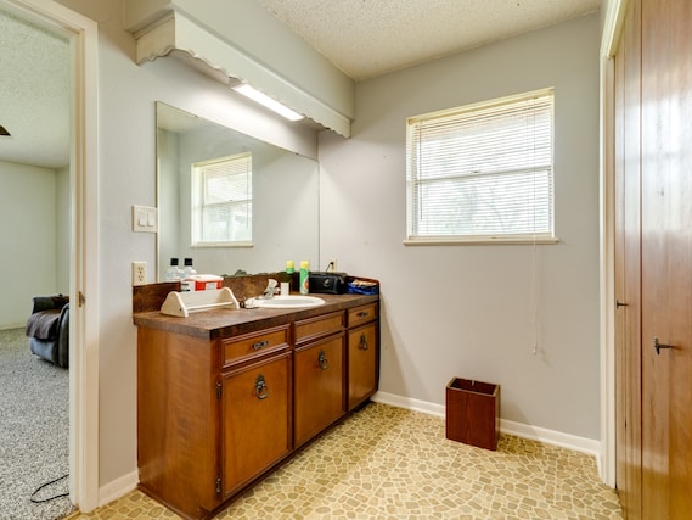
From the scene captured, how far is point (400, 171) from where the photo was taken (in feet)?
8.72

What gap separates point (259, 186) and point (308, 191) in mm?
460

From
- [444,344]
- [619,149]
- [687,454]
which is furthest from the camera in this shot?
[444,344]

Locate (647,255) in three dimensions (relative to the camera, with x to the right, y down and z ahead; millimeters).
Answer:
(896, -15, 1067)

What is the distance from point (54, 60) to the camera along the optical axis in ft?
8.30

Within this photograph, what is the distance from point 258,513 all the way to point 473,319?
1667 mm

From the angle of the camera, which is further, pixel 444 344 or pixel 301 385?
pixel 444 344

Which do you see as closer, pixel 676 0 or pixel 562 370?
pixel 676 0

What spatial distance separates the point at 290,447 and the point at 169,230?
1340 mm

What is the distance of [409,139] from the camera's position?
2648mm

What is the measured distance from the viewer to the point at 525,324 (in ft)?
7.43

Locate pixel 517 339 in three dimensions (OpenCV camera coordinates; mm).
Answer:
(1096, 505, 2289)

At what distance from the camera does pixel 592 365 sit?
2.09 metres

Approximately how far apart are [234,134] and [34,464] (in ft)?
7.10

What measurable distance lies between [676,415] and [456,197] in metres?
1.89

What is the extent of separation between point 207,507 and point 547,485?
1.62 m

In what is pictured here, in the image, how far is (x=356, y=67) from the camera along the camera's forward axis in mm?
2661

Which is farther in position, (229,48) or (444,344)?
(444,344)

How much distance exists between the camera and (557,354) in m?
2.19

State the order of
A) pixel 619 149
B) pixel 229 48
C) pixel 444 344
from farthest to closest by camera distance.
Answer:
pixel 444 344
pixel 229 48
pixel 619 149

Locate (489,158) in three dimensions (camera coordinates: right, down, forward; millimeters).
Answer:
(963, -678, 2403)

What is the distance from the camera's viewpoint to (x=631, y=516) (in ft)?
4.35

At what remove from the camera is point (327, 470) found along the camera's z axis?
189 cm
